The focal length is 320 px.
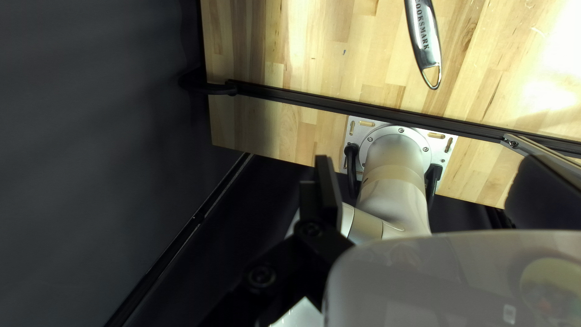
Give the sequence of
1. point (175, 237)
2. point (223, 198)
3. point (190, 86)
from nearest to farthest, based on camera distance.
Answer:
point (190, 86), point (175, 237), point (223, 198)

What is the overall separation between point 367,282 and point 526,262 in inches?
1.39

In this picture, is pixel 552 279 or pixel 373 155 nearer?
pixel 552 279

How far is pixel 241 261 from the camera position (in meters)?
0.820

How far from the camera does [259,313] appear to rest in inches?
3.39

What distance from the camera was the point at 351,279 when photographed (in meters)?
0.070

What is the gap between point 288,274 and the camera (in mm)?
94

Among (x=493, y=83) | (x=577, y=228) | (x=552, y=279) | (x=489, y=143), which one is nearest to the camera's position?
(x=552, y=279)

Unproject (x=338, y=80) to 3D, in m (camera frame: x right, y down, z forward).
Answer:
(0.083, -0.149, 0.556)

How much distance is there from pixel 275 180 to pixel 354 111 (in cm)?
53.7

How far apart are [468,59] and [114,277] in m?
0.725

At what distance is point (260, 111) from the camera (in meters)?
0.631

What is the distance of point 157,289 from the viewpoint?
75.5cm

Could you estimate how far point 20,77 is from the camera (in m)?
0.379

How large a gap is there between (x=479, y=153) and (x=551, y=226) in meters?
0.482

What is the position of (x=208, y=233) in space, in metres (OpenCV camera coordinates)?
(-0.225, 0.182, 0.883)

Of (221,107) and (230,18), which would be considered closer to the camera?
(230,18)

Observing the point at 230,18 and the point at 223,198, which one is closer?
the point at 230,18

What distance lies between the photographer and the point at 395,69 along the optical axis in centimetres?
51.9

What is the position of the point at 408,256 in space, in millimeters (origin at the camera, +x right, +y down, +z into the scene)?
(27, 20, 73)

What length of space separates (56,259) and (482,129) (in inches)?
27.23

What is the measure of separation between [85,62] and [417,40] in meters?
0.438

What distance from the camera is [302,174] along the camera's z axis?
1079mm
